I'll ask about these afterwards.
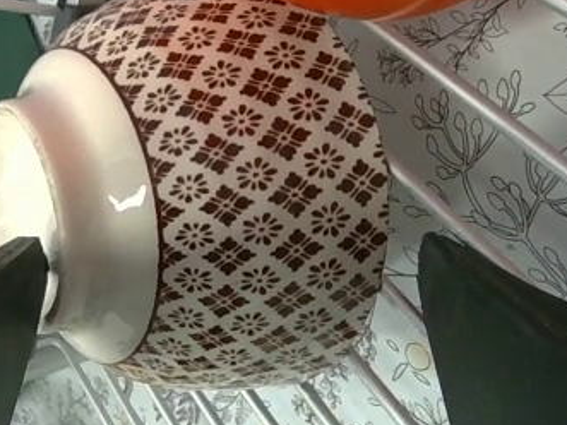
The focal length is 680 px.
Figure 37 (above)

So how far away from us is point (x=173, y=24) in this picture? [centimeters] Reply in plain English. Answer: Measured from the camera, point (x=173, y=24) is 14.1 centimeters away.
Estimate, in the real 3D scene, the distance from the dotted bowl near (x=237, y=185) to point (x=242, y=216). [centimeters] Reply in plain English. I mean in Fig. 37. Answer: The distance separating the dotted bowl near (x=237, y=185) and point (x=242, y=216) is roughly 0.6 centimeters.
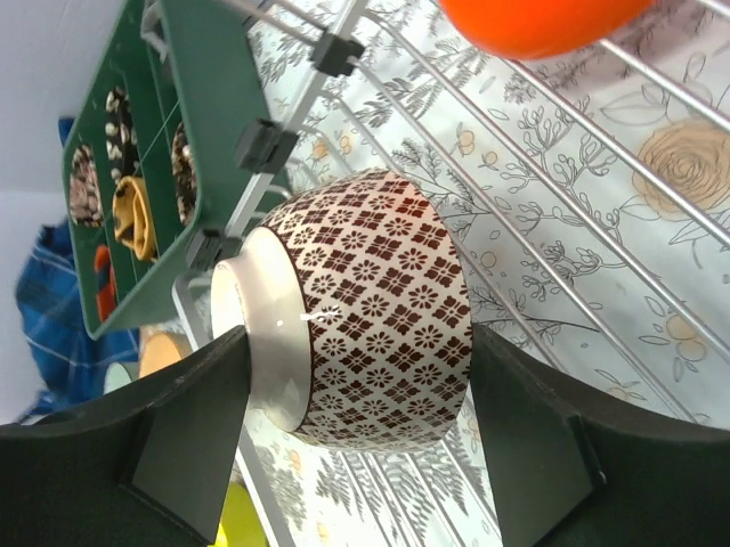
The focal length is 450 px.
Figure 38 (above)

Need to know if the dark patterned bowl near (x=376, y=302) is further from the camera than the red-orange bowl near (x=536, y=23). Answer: no
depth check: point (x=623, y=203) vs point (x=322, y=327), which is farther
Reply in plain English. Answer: Of point (x=623, y=203) and point (x=322, y=327), the one farther from the camera is point (x=623, y=203).
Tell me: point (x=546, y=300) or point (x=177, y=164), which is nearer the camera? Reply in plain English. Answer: In the comparison between point (x=546, y=300) and point (x=177, y=164), the closer to the camera is point (x=546, y=300).
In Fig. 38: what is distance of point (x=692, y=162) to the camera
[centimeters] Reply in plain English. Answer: Looking through the camera, point (x=692, y=162) is about 17.8 centimeters away.
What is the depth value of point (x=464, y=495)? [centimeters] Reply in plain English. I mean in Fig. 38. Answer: The range from the camera to point (x=464, y=495) is 25.8 centimeters.
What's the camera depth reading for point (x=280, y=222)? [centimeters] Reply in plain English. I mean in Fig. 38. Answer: The depth of point (x=280, y=222) is 14.9 centimeters.
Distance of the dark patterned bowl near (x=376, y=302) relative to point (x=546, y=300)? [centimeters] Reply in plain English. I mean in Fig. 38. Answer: The distance of point (x=546, y=300) from the dark patterned bowl near (x=376, y=302) is about 12.2 centimeters.
